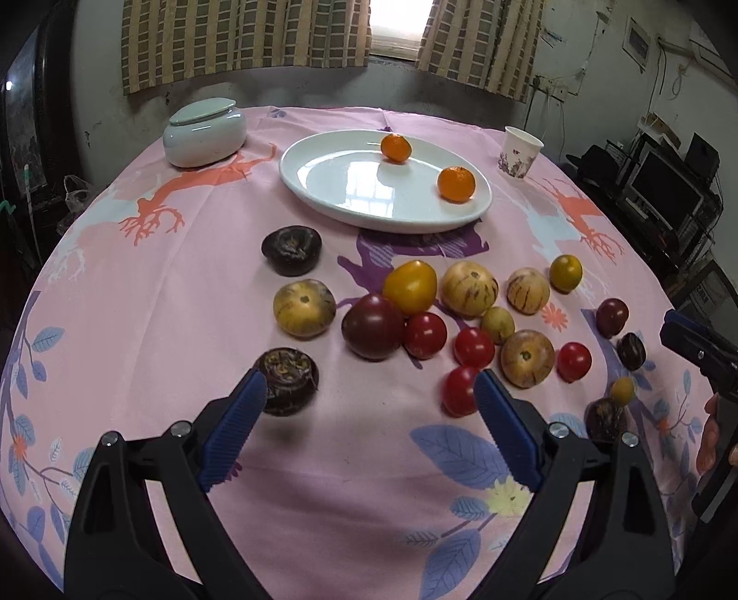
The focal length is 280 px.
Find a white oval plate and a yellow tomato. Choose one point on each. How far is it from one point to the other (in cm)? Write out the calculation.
White oval plate: at (332, 185), depth ≈ 31.0 cm
Yellow tomato: at (409, 286), depth ≈ 19.1 cm
Gap across the image ≈ 13.9 cm
Depth gap = 31.0 − 19.1 = 11.9 cm
Total distance = √(gap across the image² + depth gap²) = √(13.9² + 11.9²) = 18.3 cm
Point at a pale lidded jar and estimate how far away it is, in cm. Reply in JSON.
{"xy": [205, 132], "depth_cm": 29.9}
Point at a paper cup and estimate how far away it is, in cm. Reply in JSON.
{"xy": [519, 151], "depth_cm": 37.0}
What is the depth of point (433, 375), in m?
0.182
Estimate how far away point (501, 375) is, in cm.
18.6
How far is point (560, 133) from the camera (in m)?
0.987
